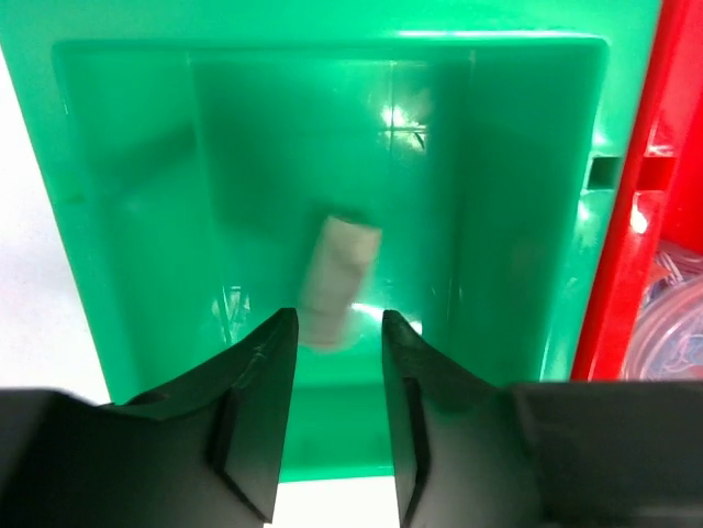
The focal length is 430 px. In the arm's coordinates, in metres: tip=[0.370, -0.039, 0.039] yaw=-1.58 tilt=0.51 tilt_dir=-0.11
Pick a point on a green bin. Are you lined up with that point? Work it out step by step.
Green bin: at (203, 129)
Spot straight below the gripper: (336, 284)
Offset right in the picture: about -0.045 m
Offset up in the picture: about 0.062 m
Picture right, in the arm's axes = (cos(yaw), sin(yaw)) = (cos(-1.58), sin(-1.58)) = (-0.009, -1.000)
Picture up, in the arm's axes = (-sin(yaw), cos(yaw)) = (1.000, -0.009)
Move = offset right * picture right + offset up * picture up = -0.045 * (-0.009, -1.000) + 0.062 * (1.000, -0.009) = (0.062, 0.044) m
Target = tip + move = (0.370, -0.039) + (0.062, 0.044) = (0.432, 0.005) m
Length of the move = sqrt(0.062^2 + 0.044^2) = 0.076 m
Lined up (within 0.02 m)? 0.076 >= 0.02, so no
